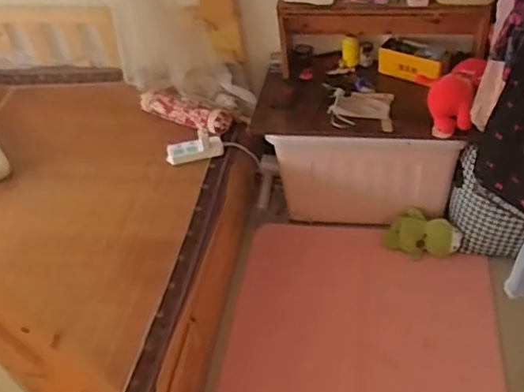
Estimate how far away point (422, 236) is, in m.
1.83
